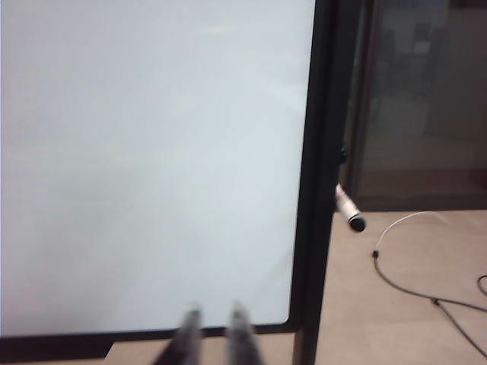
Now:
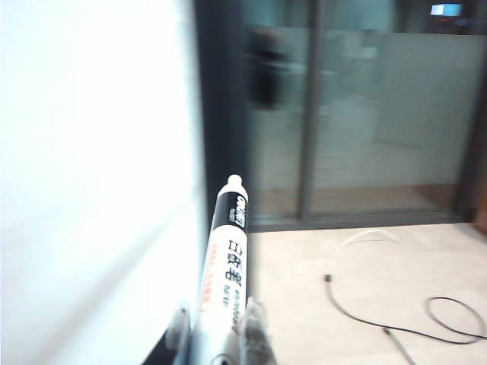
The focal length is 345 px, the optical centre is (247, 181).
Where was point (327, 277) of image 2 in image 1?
[375, 253]
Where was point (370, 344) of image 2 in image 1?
[418, 313]
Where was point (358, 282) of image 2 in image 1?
[407, 259]
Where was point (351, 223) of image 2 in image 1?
[399, 206]
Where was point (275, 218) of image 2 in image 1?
hidden
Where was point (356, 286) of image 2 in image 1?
[404, 262]
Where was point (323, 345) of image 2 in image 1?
[371, 310]
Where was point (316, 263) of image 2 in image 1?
[363, 241]
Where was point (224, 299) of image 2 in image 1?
moved
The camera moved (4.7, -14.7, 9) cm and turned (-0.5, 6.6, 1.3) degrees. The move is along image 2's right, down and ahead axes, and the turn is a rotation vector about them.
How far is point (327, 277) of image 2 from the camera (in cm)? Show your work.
Match in image 1: (375, 253)
Lens distortion: small
With the camera's turn undone = (375, 253) rotated by (0.5, -6.6, -1.3) degrees = (333, 245)
Shift in y = 245 - 277 = -32 px
Pixels from centre = 245 - 181 = 64 px
Depth = (focal length * move down - pixels from centre * move ahead) / shift = (345 * (-14.7) - 64 * 9) / (-32) = (-5071.5 - 576) / (-32) = -5647.5 / (-32) = 176.5 cm
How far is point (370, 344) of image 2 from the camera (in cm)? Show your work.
Match in image 1: (418, 313)
Lens distortion: small
With the camera's turn undone = (418, 313) rotated by (0.5, -6.6, -1.3) degrees = (373, 300)
Shift in y = 300 - 344 = -44 px
Pixels from centre = 300 - 181 = 119 px
Depth = (focal length * move down - pixels from centre * move ahead) / shift = (345 * (-14.7) - 119 * 9) / (-44) = (-5071.5 - 1071) / (-44) = -6142.5 / (-44) = 139.6 cm
